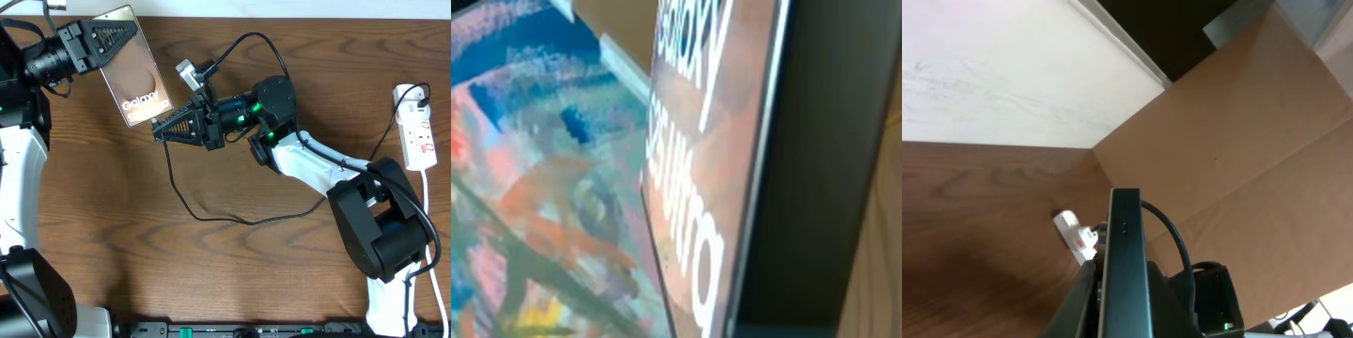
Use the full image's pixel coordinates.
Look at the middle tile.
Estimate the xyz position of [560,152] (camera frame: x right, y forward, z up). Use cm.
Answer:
(-19.4, 98.1, 2.6)

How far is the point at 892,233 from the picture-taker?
0.576 m

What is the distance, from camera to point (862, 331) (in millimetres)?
501

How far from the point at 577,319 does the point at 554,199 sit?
318mm

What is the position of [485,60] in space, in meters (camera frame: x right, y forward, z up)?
(-0.298, 0.920, 0.170)

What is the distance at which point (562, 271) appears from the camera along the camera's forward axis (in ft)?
3.773

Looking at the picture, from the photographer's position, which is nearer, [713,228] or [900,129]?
[713,228]

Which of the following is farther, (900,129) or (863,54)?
(900,129)

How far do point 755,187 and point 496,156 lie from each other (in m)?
1.040

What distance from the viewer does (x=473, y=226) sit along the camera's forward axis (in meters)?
1.151

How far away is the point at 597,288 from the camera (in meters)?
1.150

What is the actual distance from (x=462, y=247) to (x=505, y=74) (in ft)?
1.489

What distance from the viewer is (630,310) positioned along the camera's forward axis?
115.4 centimetres

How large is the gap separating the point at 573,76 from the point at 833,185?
877 mm

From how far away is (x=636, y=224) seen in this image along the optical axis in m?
1.023

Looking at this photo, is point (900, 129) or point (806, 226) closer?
point (806, 226)

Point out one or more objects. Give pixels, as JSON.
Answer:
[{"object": "phone", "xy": [730, 145]}]

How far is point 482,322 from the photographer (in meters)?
1.336
